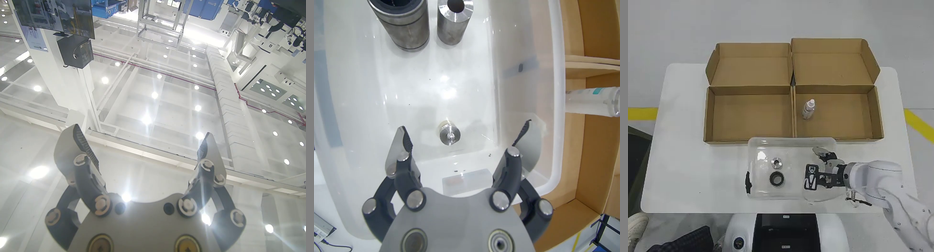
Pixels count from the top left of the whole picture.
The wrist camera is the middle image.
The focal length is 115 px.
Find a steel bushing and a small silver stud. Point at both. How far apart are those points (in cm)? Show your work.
Steel bushing: at (454, 21), depth ≈ 11.5 cm
Small silver stud: at (449, 136), depth ≈ 13.3 cm
Difference across the image ≈ 12.2 cm
Depth difference = 13.3 - 11.5 = 1.8 cm
Total distance = sqrt(difference across the image^2 + depth difference^2) = sqrt(12.2^2 + 1.8^2) = 12.3 cm
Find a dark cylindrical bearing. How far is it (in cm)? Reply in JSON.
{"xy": [403, 24], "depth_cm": 9.8}
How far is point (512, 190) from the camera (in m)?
0.066
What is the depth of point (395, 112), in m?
0.162
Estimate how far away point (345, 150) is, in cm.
15.0
